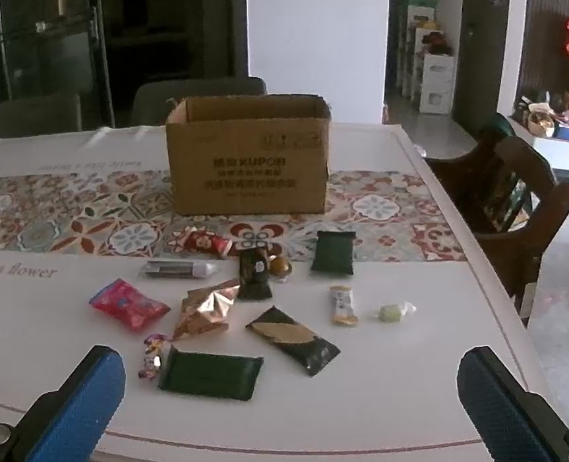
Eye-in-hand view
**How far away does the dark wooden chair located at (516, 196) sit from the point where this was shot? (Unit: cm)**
Somewhere near 76.0 cm.

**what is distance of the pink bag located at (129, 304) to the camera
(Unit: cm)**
41.8 cm or so.

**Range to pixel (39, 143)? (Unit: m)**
I'd say 0.977 m.

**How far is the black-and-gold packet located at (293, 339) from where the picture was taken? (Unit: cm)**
Looks like 39.1 cm.

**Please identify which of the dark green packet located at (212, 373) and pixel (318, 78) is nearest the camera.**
the dark green packet located at (212, 373)

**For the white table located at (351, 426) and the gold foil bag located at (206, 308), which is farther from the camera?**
Probably the gold foil bag.

